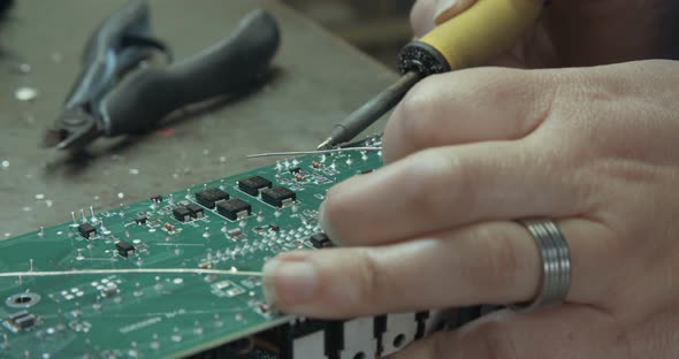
i need the depth for the thin wire lead at column 312, row 152
about 0.389 m
Estimate the camera's range to the silver ring on finger.
about 0.318 m
Estimate depth: the soldering iron shaft at column 371, row 111.
about 0.390 m
Tell me how far into the scene the spot at pixel column 356, row 244 sits, measured from the camera.
about 0.323 m
What is the depth value of the spot at pixel column 477, row 191?
about 0.315 m
What's the distance to the spot at pixel column 337, row 204 from the camera position?
about 0.322 m
How far away from the viewer does the spot at pixel column 517, row 231 sit?
about 0.319 m
How far is the thin wire lead at column 312, row 152 located from the silver ring on finger at column 549, row 265?
about 0.096 m
